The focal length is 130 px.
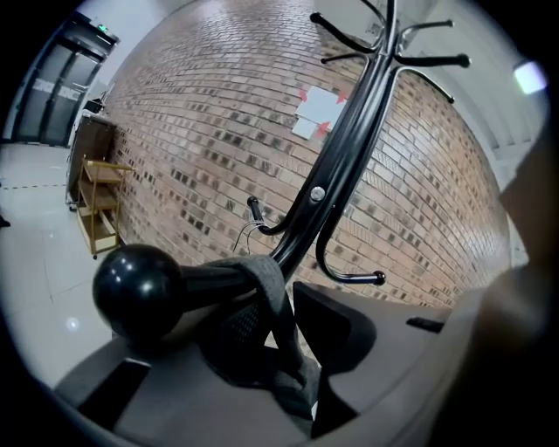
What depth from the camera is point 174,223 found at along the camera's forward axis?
2.119 feet

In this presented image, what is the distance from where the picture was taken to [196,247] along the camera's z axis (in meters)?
0.646

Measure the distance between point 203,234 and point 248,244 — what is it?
258mm

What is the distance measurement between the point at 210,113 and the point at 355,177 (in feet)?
2.728

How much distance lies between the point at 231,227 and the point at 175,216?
1.230 ft

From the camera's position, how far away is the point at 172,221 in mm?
646

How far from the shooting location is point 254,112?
52.3 cm

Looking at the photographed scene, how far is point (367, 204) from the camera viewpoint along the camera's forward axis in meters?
0.524

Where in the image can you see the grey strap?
(269, 292)

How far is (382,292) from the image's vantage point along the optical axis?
1.863 ft

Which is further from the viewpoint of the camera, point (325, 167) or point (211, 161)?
point (211, 161)

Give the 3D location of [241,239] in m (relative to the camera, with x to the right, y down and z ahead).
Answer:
(-0.186, 0.080, 0.610)

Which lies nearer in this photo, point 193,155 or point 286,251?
point 286,251

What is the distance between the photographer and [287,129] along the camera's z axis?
520 mm

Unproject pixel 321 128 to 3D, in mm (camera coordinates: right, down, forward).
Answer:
(185, -422, 501)

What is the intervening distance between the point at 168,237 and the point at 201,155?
0.531 meters

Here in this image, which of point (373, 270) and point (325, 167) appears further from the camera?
point (373, 270)

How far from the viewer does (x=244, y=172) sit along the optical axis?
56.8cm
